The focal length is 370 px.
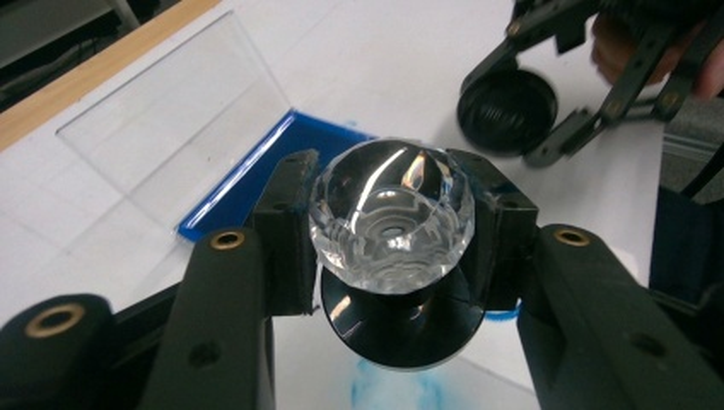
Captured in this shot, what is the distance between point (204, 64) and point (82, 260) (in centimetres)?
15.8

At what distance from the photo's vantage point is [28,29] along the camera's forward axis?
1322 millimetres

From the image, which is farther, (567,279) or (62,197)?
(62,197)

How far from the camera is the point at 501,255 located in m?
0.084

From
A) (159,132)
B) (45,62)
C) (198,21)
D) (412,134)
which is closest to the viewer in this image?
(159,132)

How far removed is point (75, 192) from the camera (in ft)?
0.952

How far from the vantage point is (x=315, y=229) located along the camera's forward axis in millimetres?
89

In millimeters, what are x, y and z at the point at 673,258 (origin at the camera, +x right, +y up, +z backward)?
(232, -40, -274)

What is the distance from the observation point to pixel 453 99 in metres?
0.323

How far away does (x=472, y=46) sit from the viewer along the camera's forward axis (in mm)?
369

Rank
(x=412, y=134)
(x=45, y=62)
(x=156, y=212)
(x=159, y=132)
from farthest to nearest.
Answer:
(x=45, y=62), (x=412, y=134), (x=156, y=212), (x=159, y=132)

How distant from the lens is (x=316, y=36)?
402 millimetres

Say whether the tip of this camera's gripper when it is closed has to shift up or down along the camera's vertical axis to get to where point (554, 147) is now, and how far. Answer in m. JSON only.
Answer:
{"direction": "up", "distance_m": 0.025}

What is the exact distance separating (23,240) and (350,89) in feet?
0.918

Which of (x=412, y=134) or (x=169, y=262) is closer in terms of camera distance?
(x=169, y=262)

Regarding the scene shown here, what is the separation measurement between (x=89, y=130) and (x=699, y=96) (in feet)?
1.032

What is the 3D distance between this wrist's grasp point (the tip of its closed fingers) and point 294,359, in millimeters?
137

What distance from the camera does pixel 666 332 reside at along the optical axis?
5.5 centimetres

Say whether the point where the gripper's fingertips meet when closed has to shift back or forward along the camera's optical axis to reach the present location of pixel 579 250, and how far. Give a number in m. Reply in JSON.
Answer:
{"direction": "back", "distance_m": 0.034}

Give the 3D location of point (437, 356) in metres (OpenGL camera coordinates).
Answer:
(0.020, -0.039, -0.096)

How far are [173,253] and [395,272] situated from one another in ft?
0.695

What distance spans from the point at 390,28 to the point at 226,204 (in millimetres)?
273

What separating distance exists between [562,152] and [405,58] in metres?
0.215

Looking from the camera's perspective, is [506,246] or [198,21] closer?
[506,246]

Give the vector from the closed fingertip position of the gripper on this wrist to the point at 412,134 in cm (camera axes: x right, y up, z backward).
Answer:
(3.6, 5.4, -19.4)

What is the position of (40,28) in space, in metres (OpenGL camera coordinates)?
(-1.177, 0.648, -1.346)

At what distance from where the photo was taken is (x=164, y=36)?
44.6 centimetres
